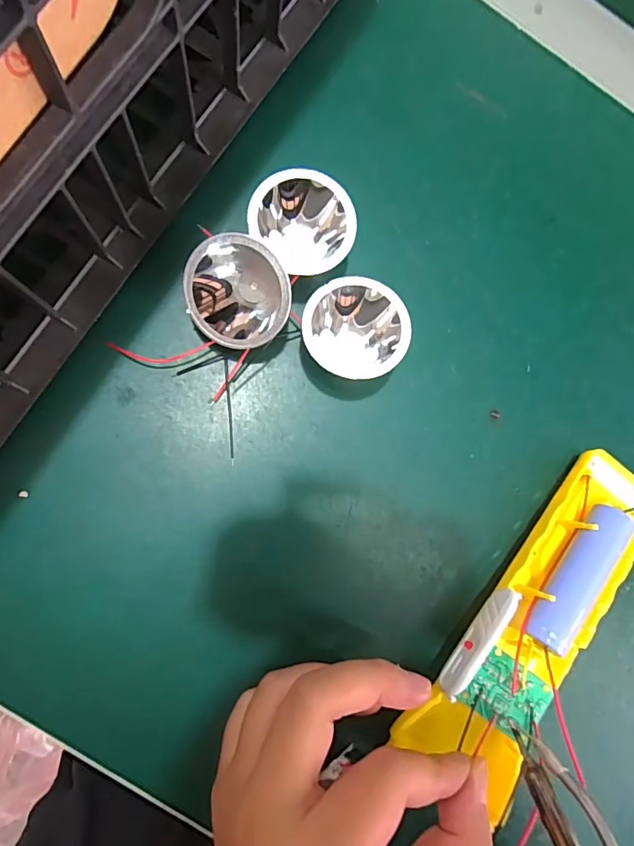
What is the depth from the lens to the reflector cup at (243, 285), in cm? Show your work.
Edges: (237, 232), (237, 350)
Physical size across the line of sight: about 5.0 cm
Apparent size = 350 - 232 = 118 px
Focal length: about 490 px
Depth = focal length * physical size / apparent size = 490 * 5.0 / 118 = 20.8 cm
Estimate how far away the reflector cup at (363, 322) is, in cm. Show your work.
Edges: (301, 328), (411, 328)
Physical size across the line of sight: about 4.9 cm
Apparent size = 411 - 301 = 110 px
Depth = focal length * physical size / apparent size = 490 * 4.9 / 110 = 21.8 cm
